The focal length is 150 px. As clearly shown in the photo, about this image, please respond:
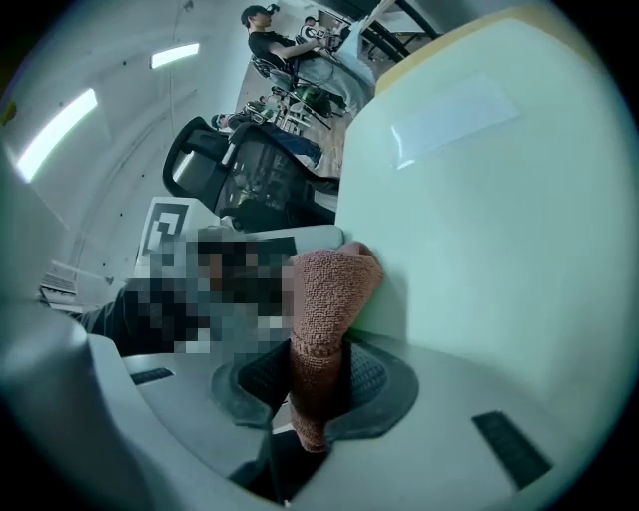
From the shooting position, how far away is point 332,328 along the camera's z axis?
0.073 metres

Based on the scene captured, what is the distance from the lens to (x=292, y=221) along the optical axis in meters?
0.616

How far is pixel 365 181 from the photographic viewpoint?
0.130m

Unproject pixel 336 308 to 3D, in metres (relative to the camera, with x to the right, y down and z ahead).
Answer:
(0.010, 0.030, 0.076)

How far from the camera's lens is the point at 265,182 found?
0.534 metres

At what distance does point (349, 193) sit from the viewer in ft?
0.485

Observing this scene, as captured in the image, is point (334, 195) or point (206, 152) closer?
point (206, 152)

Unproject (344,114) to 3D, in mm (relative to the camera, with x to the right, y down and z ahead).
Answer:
(436, -2236, 1918)

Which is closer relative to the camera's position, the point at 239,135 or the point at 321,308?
the point at 321,308

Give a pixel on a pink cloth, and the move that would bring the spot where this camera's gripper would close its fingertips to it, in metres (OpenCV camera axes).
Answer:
[331, 285], offset (0.014, -0.035, -0.028)

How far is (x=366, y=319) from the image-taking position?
0.099 metres

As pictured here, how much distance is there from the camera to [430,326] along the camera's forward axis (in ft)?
0.201

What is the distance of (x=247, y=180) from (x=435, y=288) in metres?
0.583

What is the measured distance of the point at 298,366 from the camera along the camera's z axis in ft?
0.232

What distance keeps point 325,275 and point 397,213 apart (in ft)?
0.218

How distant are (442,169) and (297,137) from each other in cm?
260.0

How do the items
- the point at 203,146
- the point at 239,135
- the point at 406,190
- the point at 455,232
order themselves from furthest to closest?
the point at 239,135
the point at 203,146
the point at 406,190
the point at 455,232

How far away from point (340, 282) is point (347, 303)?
12mm
